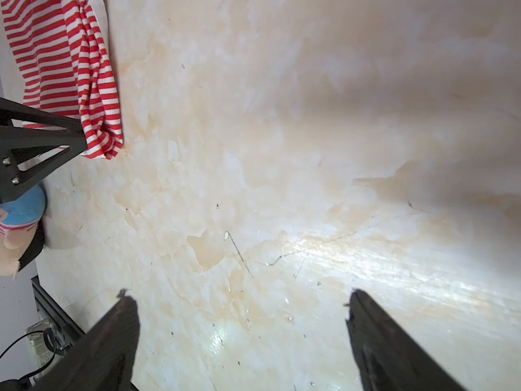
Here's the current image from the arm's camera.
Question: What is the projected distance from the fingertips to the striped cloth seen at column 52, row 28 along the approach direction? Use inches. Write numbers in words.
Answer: ten inches

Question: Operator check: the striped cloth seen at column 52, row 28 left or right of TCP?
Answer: left

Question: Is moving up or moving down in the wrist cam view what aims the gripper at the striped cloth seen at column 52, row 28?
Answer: up

